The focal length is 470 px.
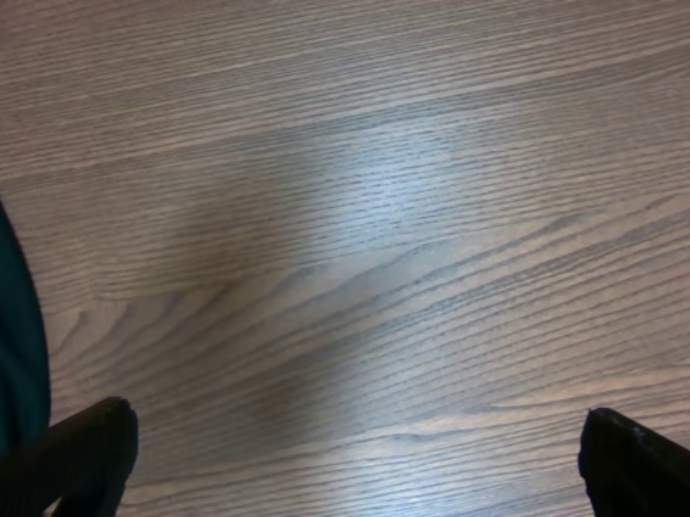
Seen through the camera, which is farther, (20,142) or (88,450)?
(20,142)

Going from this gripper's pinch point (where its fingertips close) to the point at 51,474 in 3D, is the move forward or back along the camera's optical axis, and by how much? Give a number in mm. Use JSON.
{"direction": "back", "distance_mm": 23}

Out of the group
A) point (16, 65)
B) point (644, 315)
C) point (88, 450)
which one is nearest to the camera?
point (88, 450)

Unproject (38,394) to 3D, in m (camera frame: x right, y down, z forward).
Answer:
(-0.194, 0.086, 0.300)

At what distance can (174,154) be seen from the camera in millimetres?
302

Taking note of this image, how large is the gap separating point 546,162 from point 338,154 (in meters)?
0.142

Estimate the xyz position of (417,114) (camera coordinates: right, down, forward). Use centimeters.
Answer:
(4.8, -9.5, 30.6)

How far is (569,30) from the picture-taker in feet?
1.006

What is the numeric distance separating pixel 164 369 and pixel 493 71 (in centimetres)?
29.4

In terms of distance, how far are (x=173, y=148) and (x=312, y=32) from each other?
0.382 feet

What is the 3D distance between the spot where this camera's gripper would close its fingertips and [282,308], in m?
0.220

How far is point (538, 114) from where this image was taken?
1.015 feet

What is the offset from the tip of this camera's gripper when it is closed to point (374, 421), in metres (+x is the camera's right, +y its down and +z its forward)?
(0.018, 0.078, 0.223)

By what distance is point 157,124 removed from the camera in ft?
0.986

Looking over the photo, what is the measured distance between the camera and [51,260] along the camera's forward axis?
0.303 meters

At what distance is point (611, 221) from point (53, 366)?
1.267ft

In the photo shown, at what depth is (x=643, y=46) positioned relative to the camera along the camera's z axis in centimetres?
30.9

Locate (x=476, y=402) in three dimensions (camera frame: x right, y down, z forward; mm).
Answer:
(92, 101, 321)

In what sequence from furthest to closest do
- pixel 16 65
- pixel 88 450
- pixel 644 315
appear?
pixel 644 315 > pixel 16 65 > pixel 88 450

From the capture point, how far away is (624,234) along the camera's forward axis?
1.040 feet

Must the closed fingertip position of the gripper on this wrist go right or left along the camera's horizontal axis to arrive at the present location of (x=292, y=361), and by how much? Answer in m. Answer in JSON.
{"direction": "left", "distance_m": 0.037}

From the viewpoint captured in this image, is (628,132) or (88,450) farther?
(628,132)

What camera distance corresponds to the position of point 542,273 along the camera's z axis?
0.317 m

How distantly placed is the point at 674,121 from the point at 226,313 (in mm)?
334

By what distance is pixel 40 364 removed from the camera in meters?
0.301

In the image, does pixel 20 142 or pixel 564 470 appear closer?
pixel 20 142

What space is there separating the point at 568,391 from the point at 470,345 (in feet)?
0.261
